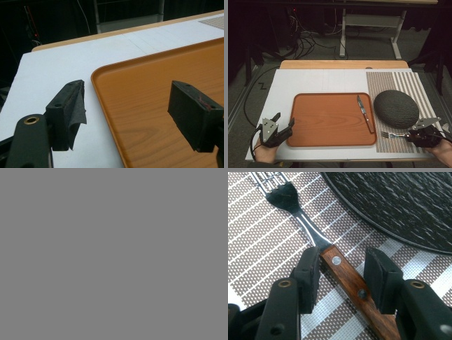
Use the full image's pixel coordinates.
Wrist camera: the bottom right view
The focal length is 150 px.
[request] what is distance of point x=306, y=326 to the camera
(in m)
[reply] Approximately 0.102 m
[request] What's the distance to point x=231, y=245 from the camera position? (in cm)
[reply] Approximately 10.7 cm
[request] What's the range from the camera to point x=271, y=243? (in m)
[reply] Approximately 0.111 m
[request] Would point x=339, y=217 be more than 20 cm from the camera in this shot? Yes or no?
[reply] No
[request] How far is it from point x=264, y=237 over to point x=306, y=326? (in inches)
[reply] Approximately 2.8 in
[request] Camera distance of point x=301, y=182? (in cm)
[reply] Approximately 12.3 cm
